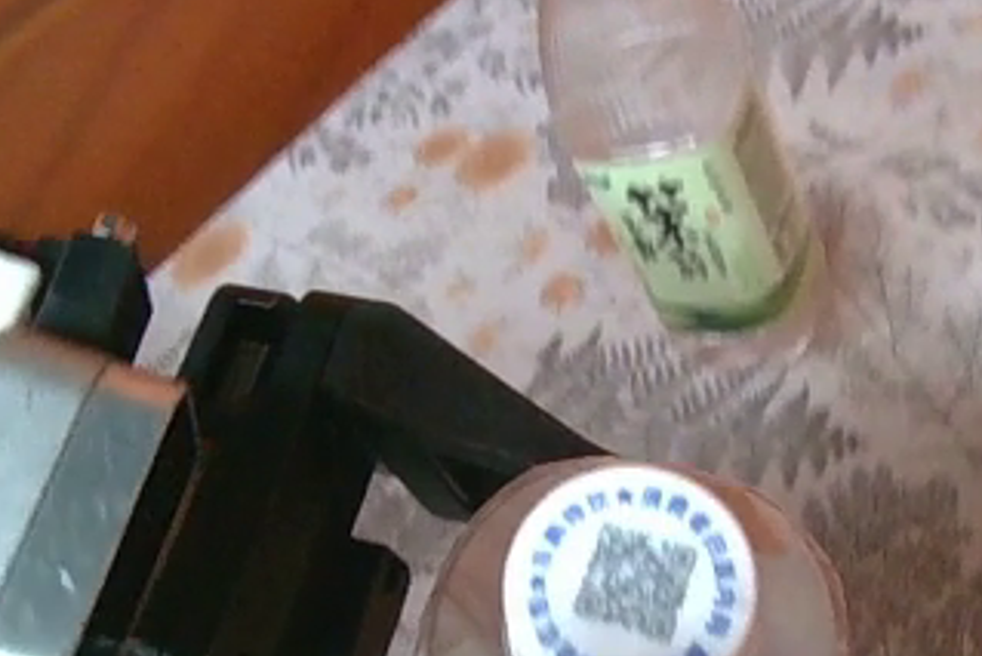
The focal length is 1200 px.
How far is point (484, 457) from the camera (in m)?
0.202
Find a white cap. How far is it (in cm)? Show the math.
Location: (629, 571)
Opposite edges: (506, 602), (755, 602)
Size in pixels = 755 − 506 = 249 px
Physical size ≈ 2.8 cm
Distance from the camera = focal length × physical size / size in pixels = 1200 × 2.8 / 249 = 13.5 cm
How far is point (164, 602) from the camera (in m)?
0.188
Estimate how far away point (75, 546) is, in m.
0.133
